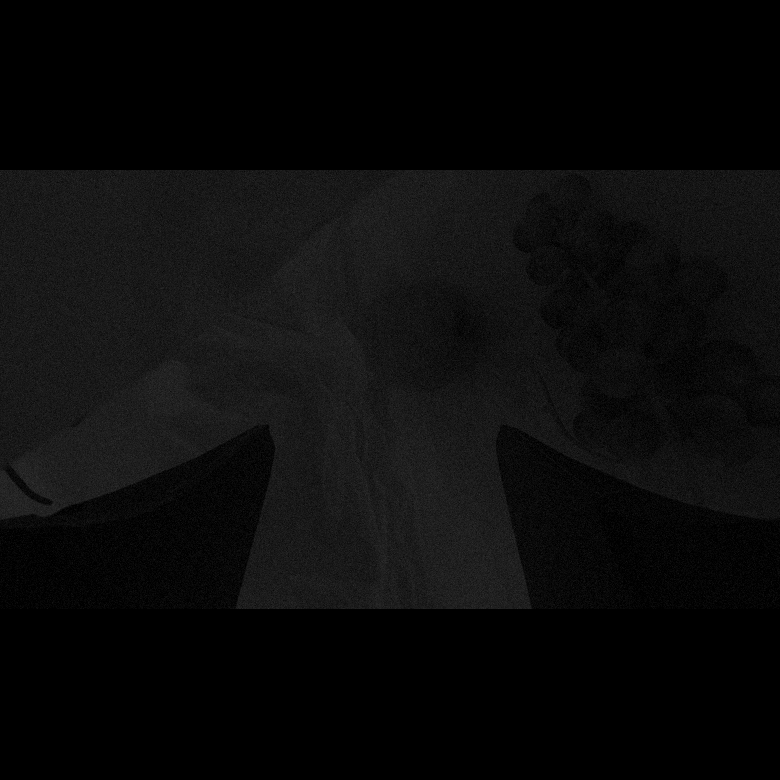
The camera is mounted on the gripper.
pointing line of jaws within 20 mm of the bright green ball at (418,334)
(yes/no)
No
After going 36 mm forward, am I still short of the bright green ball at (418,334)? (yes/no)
Yes
